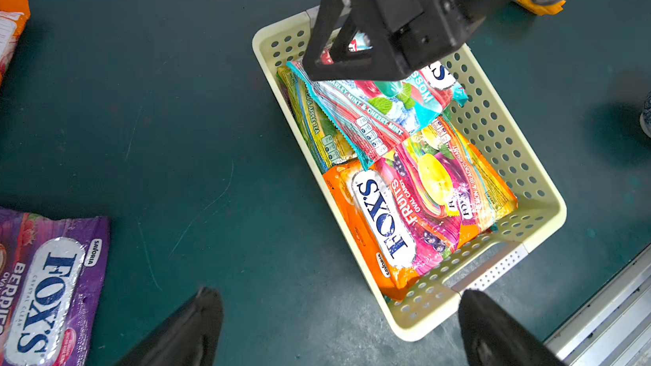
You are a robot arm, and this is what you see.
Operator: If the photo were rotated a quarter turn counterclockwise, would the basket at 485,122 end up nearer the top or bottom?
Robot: top
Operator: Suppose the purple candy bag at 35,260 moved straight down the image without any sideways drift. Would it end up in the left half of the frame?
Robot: yes
